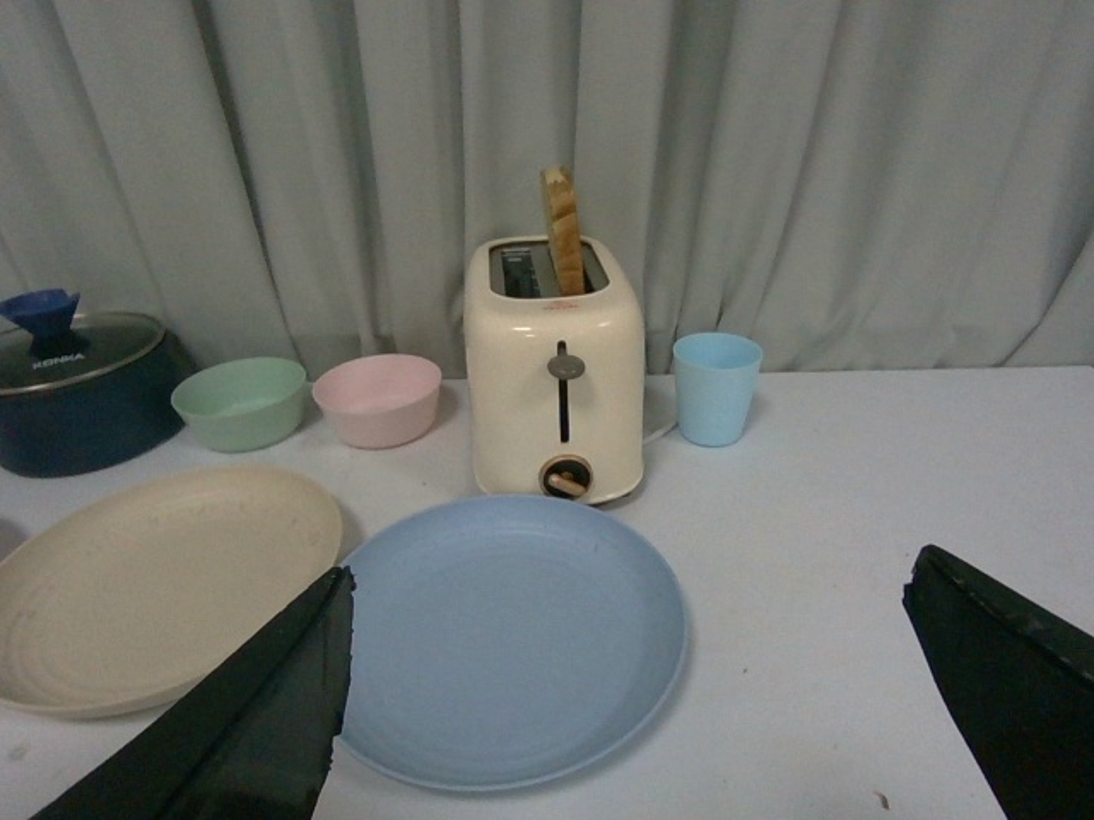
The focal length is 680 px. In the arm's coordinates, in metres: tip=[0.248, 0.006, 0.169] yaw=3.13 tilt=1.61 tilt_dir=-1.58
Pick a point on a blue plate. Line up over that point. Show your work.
Blue plate: pixel (515, 634)
Where the gripper would land: below the picture
Error right in the picture: about -0.036 m
Error up in the picture: about 0.232 m
Picture right, in the arm's axes = (cos(yaw), sin(yaw)) = (cos(3.13), sin(3.13)) = (-1.000, 0.012)
Picture up, in the arm's axes = (-sin(yaw), cos(yaw)) = (-0.012, -1.000)
Move = error right * picture right + error up * picture up = -0.036 * (-1.000, 0.012) + 0.232 * (-0.012, -1.000) = (0.033, -0.232) m
Goal = tip + move = (0.248, 0.006) + (0.033, -0.232) = (0.281, -0.226) m
Length of the move = sqrt(0.033^2 + (-0.232)^2) = 0.234 m
Already lined up (within 0.02 m)? 0.234 >= 0.02, so no
